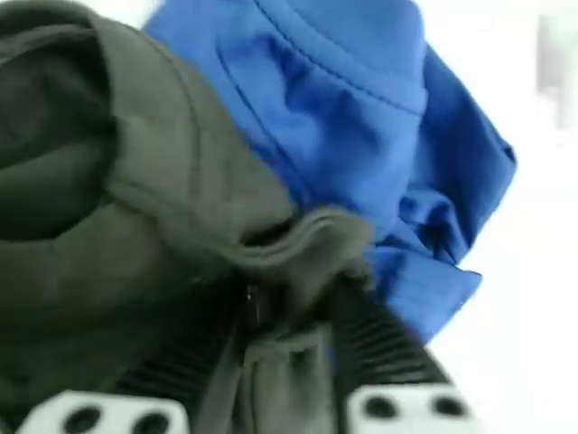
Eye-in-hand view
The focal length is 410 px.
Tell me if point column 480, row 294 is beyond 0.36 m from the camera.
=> No
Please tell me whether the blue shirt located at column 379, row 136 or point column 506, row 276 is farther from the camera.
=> point column 506, row 276
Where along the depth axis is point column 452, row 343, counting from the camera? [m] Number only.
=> 0.187
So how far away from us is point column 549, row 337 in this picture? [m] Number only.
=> 0.185
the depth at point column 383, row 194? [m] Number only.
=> 0.132
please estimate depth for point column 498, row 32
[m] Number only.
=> 0.141
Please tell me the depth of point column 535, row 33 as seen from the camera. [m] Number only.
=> 0.141
